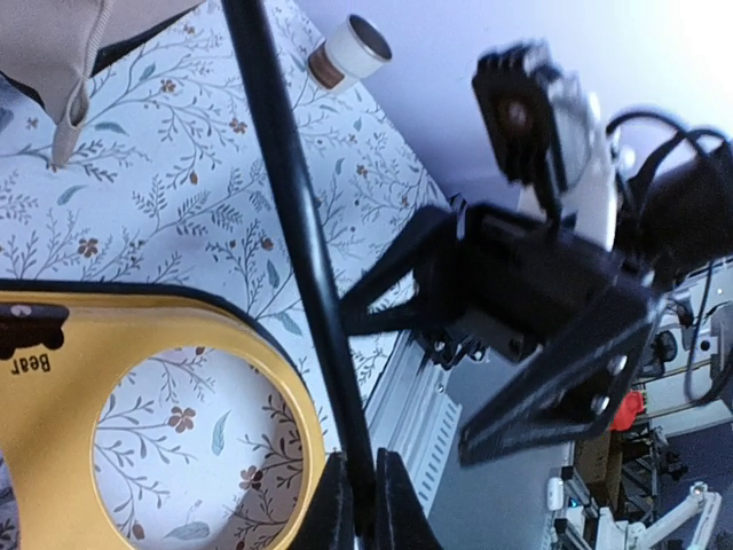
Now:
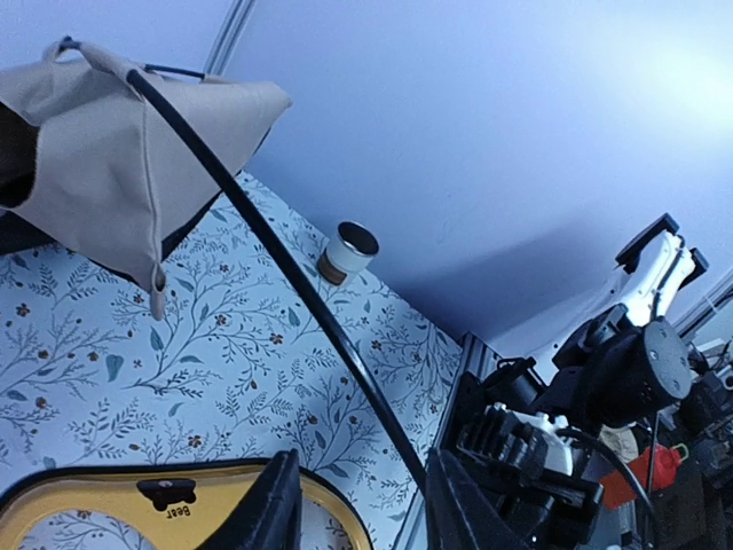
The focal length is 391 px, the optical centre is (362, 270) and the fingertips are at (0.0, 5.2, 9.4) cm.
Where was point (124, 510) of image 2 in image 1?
out of view
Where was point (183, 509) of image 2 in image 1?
[40, 359]
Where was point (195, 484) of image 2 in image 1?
[67, 315]
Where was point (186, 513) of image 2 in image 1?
[43, 368]
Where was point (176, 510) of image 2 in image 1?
[29, 360]
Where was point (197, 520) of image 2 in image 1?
[60, 381]
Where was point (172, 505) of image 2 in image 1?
[22, 351]
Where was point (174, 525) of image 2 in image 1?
[21, 387]
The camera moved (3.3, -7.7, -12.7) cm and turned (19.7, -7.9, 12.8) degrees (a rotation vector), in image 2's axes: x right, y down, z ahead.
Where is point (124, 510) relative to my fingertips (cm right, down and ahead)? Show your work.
Same point in image 1: out of view, so can't triangulate
Depth by eye: about 22.2 cm
Right of the camera: about -18.3 cm
Down from the camera: about 18.5 cm
Offset = (right, down, depth) - fingertips = (-18.3, 18.5, 22.2) - (0.0, 5.2, 9.4) = (-18.3, 13.3, 12.8) cm
Is that point where the fingertips would close? no
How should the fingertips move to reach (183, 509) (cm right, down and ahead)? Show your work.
Same point in image 1: (40, 359)
Lens distortion: too large to triangulate
Depth by eye: about 25.1 cm
Right of the camera: about -14.4 cm
Down from the camera: about 19.2 cm
Offset = (right, down, depth) - fingertips = (-14.4, 19.2, 25.1) - (0.0, 5.2, 9.4) = (-14.4, 14.0, 15.7) cm
Is that point where the fingertips would close? no
